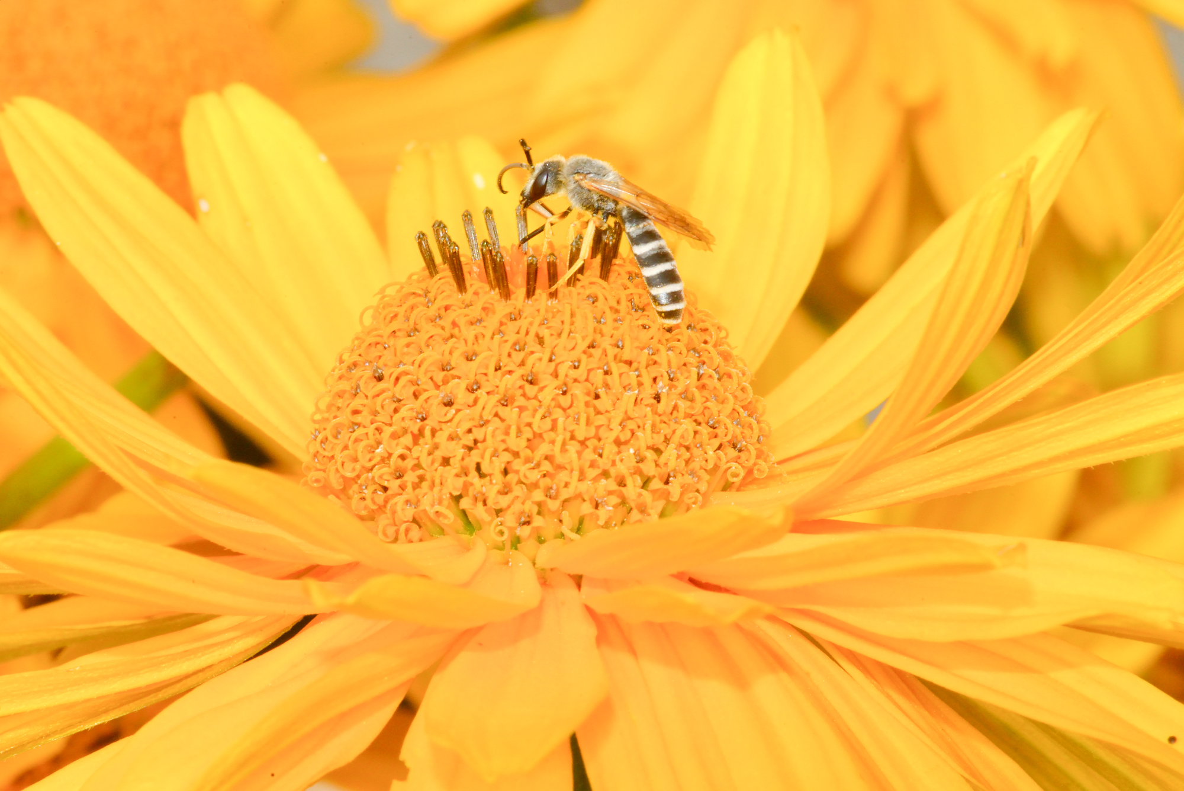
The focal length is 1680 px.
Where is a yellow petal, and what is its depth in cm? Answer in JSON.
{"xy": [897, 315], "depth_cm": 7.6}
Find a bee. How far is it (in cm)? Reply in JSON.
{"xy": [625, 206], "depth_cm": 7.6}
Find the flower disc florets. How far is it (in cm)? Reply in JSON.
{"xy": [531, 411], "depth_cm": 6.7}
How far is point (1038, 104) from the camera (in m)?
0.081
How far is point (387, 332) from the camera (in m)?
0.072
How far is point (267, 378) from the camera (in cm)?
7.6
